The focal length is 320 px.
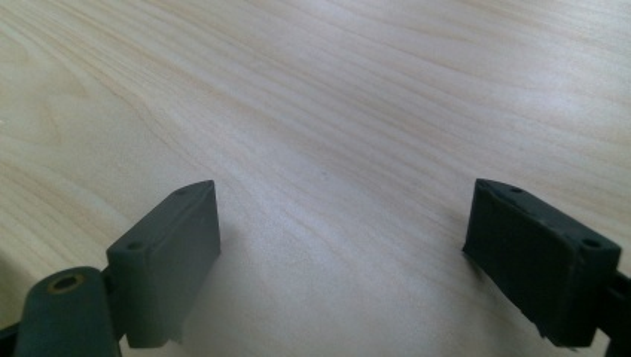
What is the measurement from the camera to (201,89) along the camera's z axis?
13.4cm

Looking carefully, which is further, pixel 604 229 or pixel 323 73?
pixel 323 73

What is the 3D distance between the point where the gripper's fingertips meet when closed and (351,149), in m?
0.019

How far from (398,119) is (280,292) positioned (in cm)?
7.7

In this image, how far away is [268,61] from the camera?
0.142 m

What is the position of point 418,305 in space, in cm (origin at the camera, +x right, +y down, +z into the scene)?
(3.0, 3.7, 9.3)

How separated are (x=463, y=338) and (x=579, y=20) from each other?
0.534ft

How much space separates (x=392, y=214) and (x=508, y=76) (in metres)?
0.085

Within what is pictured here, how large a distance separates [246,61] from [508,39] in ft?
0.396

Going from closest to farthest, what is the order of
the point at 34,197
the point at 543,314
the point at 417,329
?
the point at 543,314 < the point at 417,329 < the point at 34,197

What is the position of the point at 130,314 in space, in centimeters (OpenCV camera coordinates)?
(-3.5, 2.6, 6.0)

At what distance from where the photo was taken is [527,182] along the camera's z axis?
113 mm

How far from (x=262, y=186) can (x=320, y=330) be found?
0.163 ft

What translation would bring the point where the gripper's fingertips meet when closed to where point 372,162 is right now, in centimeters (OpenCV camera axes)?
(1.2, -1.2, 0.4)

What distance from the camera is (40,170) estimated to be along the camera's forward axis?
11.6cm

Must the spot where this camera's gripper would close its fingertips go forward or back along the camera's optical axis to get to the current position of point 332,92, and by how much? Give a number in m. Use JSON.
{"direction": "forward", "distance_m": 0.021}

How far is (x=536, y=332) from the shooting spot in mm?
90

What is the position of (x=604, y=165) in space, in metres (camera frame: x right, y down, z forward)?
(0.105, -0.004, 0.116)

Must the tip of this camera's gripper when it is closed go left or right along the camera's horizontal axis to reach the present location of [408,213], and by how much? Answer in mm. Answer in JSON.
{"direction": "right", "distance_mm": 22}

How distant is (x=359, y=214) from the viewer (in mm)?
107

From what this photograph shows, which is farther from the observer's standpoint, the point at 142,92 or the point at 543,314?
the point at 142,92

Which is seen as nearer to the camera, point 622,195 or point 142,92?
point 622,195

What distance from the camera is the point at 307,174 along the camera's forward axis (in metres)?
0.115

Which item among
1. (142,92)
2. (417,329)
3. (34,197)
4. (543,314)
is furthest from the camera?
(142,92)

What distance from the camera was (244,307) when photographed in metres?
0.093

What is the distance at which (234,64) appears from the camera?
0.142 meters

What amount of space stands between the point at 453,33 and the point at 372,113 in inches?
2.52
